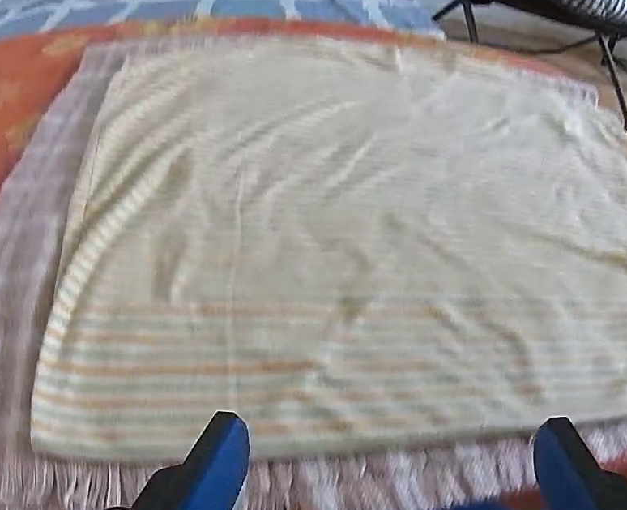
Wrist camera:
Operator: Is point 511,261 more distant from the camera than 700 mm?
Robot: no
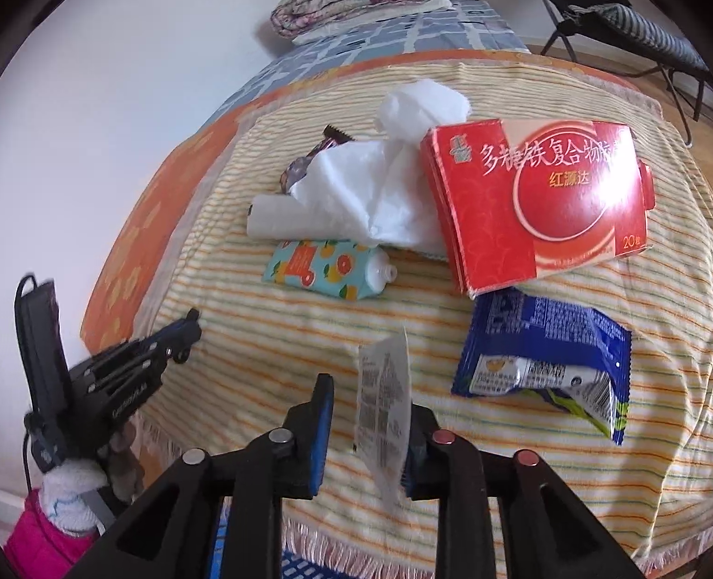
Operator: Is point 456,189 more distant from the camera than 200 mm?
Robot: no
